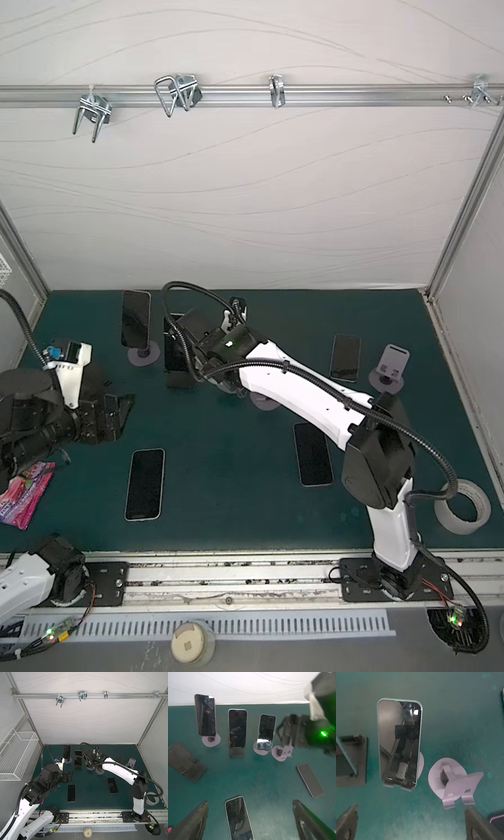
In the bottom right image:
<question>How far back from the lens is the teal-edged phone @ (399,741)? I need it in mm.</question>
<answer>211 mm from the camera.</answer>
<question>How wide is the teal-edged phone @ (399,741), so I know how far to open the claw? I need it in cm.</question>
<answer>Probably around 7.0 cm.</answer>
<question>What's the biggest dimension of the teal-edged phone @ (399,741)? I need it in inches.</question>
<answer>Around 5.7 in, longest side.</answer>
